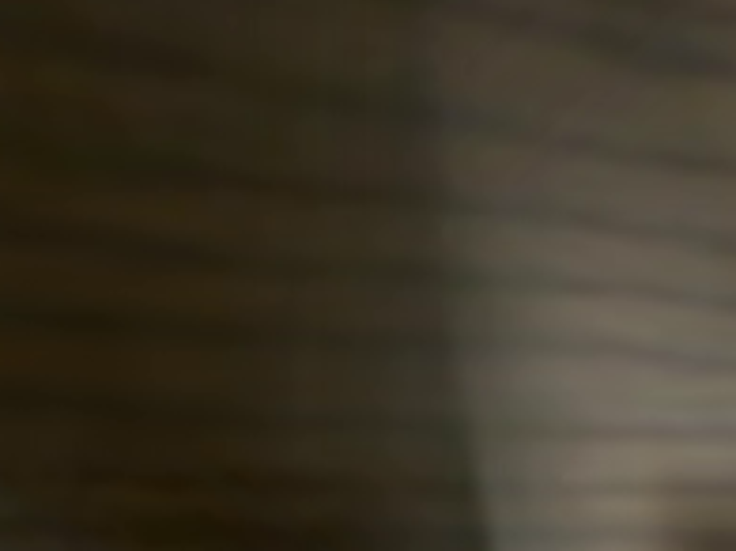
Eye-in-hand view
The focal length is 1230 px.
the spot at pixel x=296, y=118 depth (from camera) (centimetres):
7
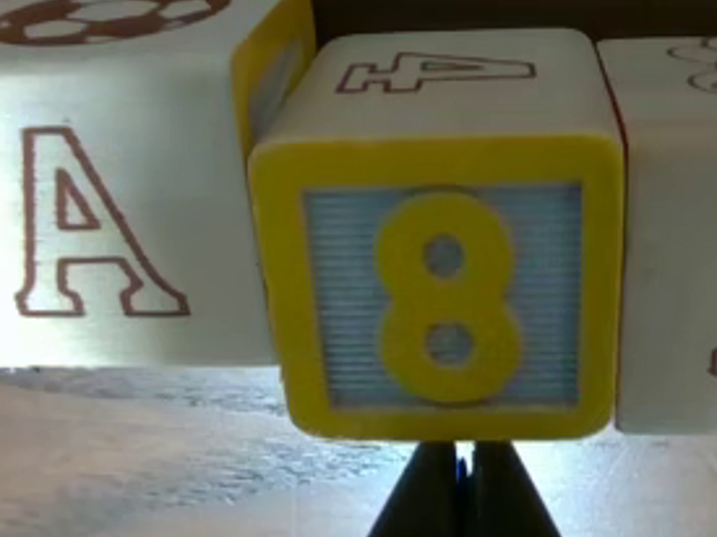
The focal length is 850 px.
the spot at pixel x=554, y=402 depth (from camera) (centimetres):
7
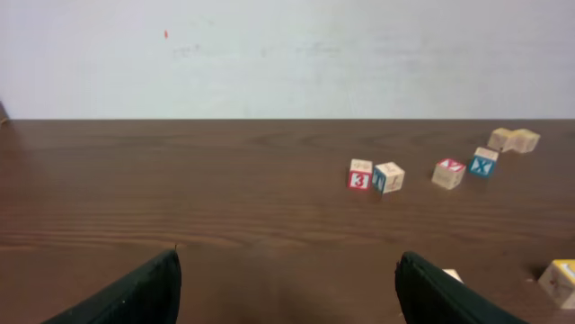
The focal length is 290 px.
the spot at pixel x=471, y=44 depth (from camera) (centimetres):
55
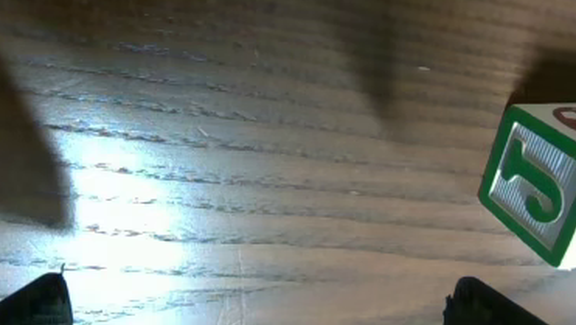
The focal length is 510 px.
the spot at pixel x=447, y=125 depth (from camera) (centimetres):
13
